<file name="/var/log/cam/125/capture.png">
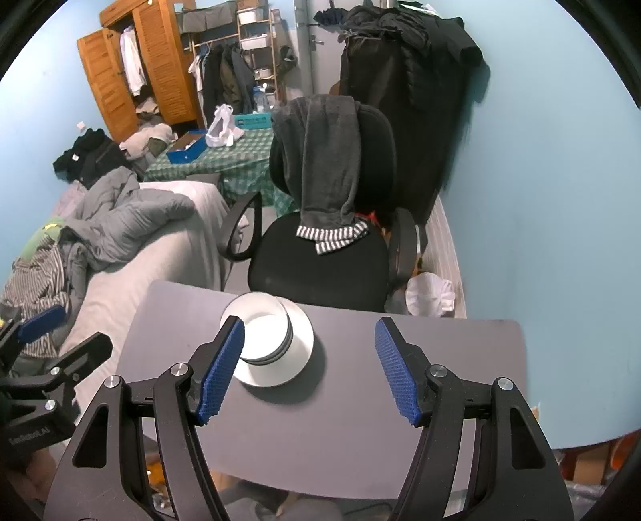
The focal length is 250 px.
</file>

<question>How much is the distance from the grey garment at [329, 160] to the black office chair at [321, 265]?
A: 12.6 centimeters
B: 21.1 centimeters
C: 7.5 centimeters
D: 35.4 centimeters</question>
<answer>D</answer>
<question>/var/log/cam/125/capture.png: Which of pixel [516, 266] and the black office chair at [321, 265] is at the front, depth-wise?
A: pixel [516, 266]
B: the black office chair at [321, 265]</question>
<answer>A</answer>
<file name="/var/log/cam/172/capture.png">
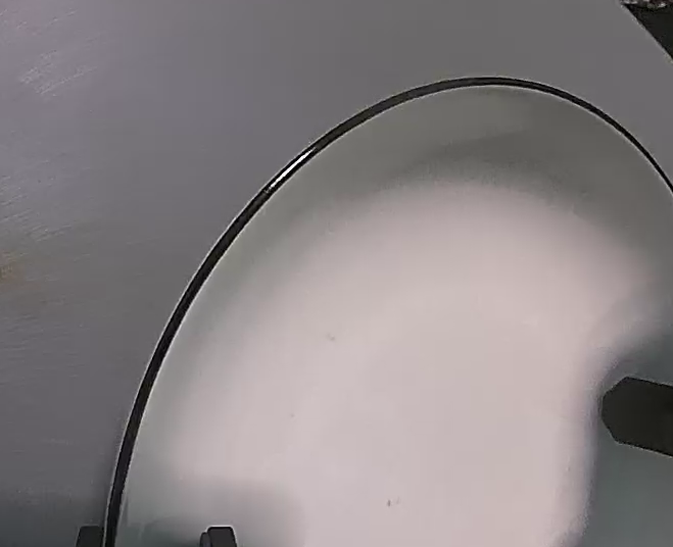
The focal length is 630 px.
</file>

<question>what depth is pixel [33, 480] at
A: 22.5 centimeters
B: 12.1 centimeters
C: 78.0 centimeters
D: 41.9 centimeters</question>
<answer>B</answer>
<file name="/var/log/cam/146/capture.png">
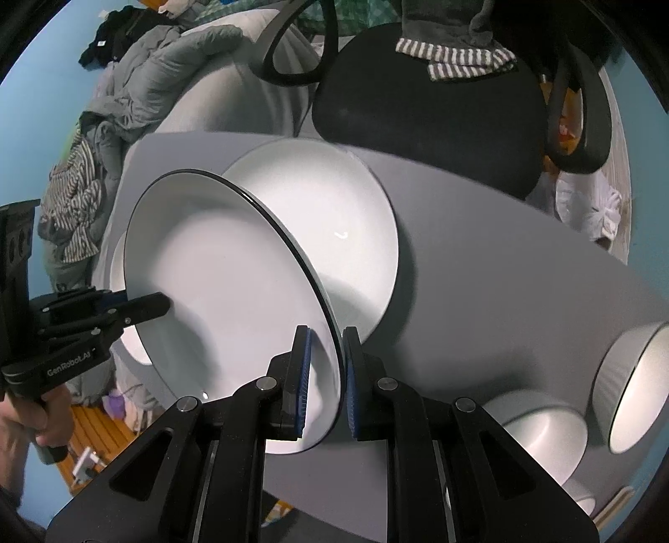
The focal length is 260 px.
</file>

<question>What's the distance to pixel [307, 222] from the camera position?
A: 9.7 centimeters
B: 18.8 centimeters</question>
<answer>B</answer>
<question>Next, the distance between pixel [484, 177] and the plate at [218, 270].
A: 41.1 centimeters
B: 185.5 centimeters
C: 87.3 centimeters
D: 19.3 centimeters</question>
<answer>A</answer>
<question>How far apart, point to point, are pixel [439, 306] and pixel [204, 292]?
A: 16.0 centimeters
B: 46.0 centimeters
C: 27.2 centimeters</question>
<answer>A</answer>
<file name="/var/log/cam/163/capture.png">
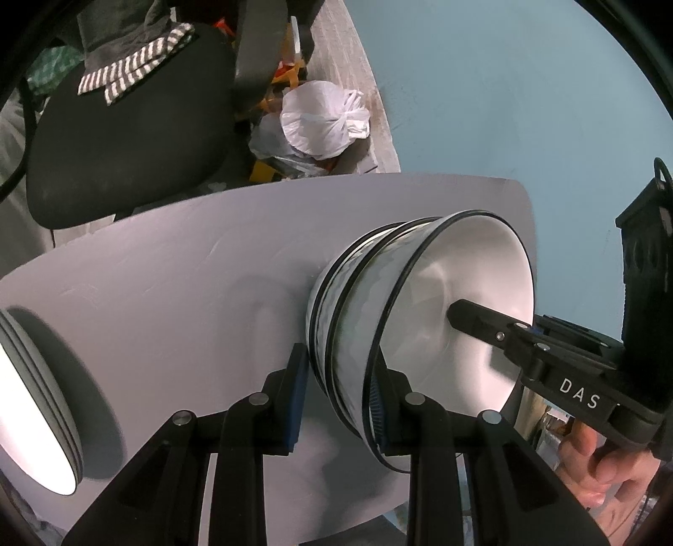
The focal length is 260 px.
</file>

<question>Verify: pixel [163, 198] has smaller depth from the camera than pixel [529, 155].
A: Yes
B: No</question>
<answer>B</answer>
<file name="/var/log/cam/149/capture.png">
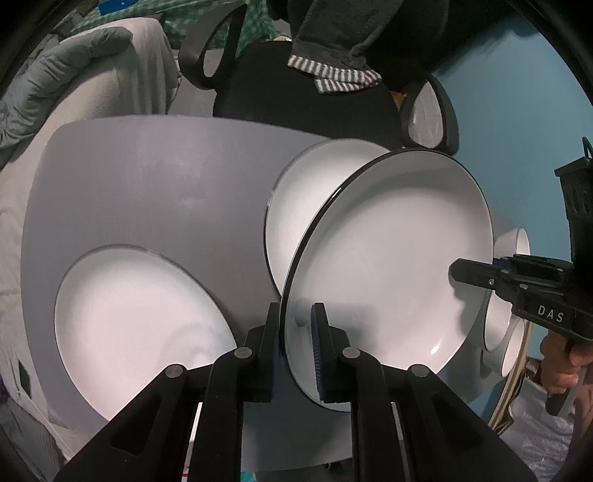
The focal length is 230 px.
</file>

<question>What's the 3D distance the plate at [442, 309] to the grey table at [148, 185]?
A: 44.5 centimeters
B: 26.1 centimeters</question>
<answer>B</answer>
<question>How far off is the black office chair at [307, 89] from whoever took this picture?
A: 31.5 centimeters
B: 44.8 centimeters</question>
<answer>B</answer>
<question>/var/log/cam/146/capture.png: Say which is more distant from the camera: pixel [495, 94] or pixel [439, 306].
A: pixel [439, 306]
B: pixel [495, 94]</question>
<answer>B</answer>
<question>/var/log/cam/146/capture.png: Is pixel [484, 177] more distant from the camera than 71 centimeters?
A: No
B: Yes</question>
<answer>A</answer>
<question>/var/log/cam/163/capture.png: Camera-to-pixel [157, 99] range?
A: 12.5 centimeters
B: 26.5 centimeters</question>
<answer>B</answer>
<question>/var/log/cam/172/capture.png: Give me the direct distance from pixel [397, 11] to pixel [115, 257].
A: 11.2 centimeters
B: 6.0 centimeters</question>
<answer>A</answer>
